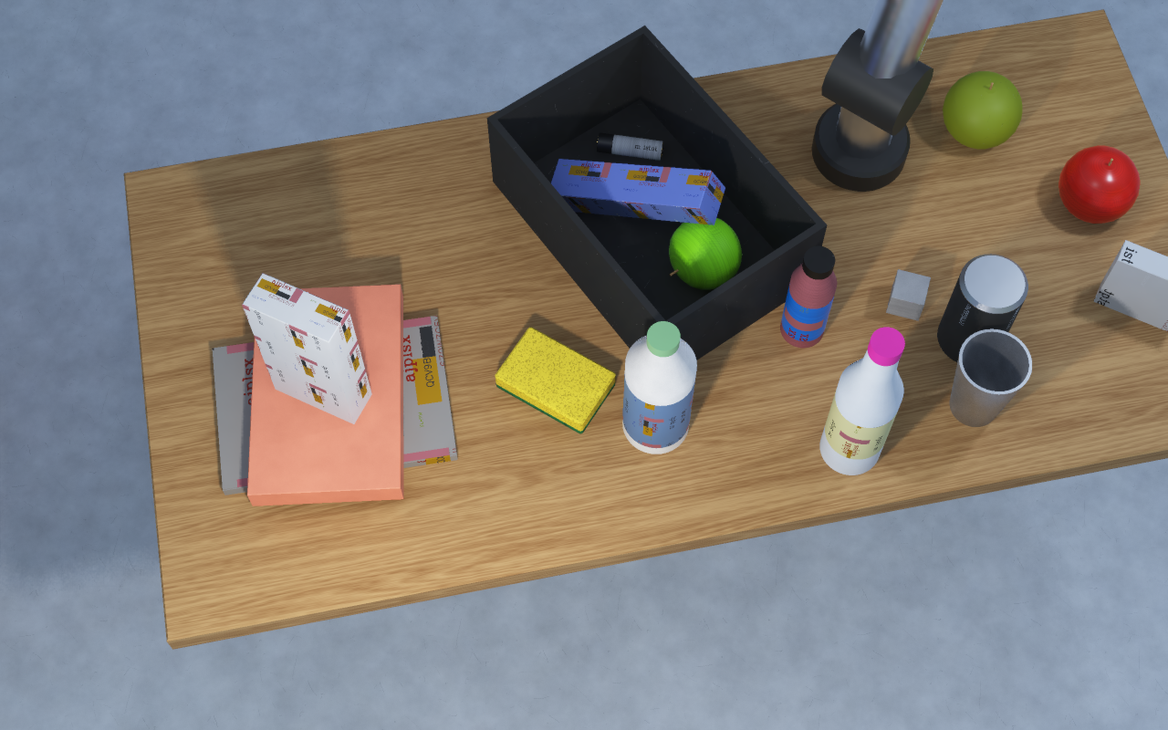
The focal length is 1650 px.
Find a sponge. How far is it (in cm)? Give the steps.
Location: (555, 380)
Endpoints: (510, 354), (600, 405)
Span in the image = √((600 − 510)² + (405 − 354)²) = 103 px
Real span ≈ 10.7 cm
Depth = focal length × real span / span in the image = 1650 × 10.7 / 103 = 171.4 cm
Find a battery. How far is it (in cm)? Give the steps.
Location: (630, 146)
Endpoints: (598, 142), (662, 151)
Span in the image = √((662 − 598)² + (151 − 142)²) = 65 px
Real span ≈ 7.0 cm
Depth = focal length × real span / span in the image = 1650 × 7.0 / 65 = 177.7 cm
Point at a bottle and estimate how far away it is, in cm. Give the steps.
Location: (809, 298)
Endpoints: (787, 291), (832, 302)
Span in the image = √((832 − 787)² + (302 − 291)²) = 46 px
Real span ≈ 4.4 cm
Depth = focal length × real span / span in the image = 1650 × 4.4 / 46 = 157.8 cm
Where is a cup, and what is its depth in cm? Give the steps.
Location: (991, 371)
Endpoints: (952, 411), (1016, 337)
Span in the image = √((1016 − 952)² + (411 − 337)²) = 98 px
Real span ≈ 9.8 cm
Depth = focal length × real span / span in the image = 1650 × 9.8 / 98 = 165.0 cm
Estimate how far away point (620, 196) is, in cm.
167.8
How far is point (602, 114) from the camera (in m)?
1.802
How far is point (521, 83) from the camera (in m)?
2.742
